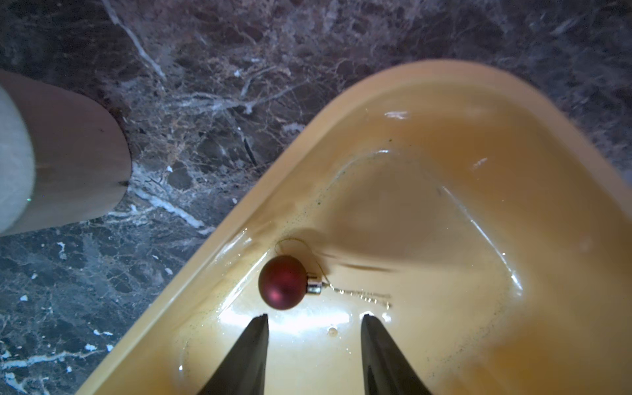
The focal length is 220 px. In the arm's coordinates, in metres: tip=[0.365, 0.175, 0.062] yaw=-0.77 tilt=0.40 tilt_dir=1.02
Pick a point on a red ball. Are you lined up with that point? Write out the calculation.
Red ball: at (284, 275)
Going straight down, the gripper lands at: (320, 284)
Error right in the picture ≈ -0.020 m
Error up in the picture ≈ 0.012 m
Picture right, in the arm's axes = (cos(yaw), sin(yaw)) = (cos(-0.77), sin(-0.77)) = (0.718, -0.696)
Picture up, in the arm's axes = (-sin(yaw), cos(yaw)) = (0.696, 0.718)
Move = error right × picture right + error up × picture up = -0.020 × (0.718, -0.696) + 0.012 × (0.696, 0.718) = (-0.006, 0.023) m
Target = tip + move = (0.365, 0.175) + (-0.006, 0.023) = (0.359, 0.198) m
Distance to move = √((-0.006)² + 0.023²) = 0.024 m
Lined up (within 0.02 m)? 0.024 ≥ 0.02, so no
